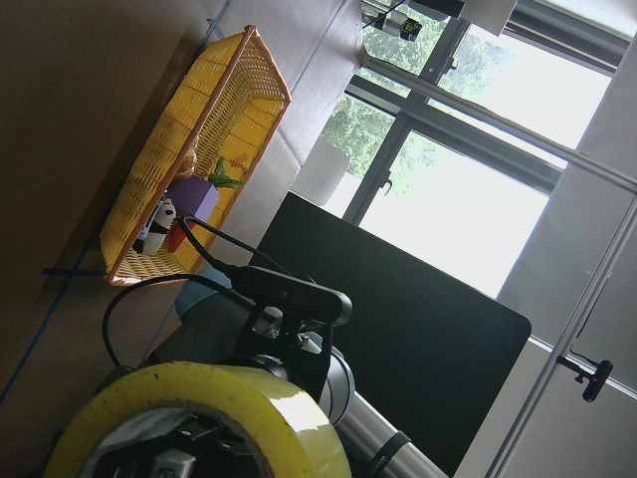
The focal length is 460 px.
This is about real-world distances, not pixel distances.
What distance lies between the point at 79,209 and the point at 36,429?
42.7cm

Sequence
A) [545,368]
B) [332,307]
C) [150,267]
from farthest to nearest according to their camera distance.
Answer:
[545,368] → [150,267] → [332,307]

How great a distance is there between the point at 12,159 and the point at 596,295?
4.576ft

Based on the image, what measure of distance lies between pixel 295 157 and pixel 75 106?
884 millimetres

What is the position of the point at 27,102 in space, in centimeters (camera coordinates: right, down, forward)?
(-27.9, -13.4, 44.0)

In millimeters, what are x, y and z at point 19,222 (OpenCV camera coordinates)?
(-329, -21, 507)

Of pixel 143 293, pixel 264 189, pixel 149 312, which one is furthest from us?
pixel 264 189

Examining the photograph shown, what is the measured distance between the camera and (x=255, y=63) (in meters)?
0.729

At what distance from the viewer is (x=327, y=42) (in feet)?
3.659

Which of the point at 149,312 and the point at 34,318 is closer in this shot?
the point at 34,318

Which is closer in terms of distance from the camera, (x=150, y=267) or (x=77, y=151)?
(x=77, y=151)

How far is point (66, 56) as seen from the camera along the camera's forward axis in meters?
0.454

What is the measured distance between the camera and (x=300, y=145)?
133.9 cm

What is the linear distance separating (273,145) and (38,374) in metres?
0.690

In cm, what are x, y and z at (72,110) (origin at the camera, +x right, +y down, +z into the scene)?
(-26.5, -14.2, 49.7)

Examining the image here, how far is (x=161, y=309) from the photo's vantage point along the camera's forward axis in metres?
1.002

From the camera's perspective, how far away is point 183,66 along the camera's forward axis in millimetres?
641

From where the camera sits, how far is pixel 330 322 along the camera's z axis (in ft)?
1.129

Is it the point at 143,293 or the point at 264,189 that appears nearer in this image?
the point at 143,293

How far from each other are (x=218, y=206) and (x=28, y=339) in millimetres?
384

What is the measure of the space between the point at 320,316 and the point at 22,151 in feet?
1.160

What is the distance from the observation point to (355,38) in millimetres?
1307

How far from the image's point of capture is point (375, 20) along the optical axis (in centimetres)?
141.0
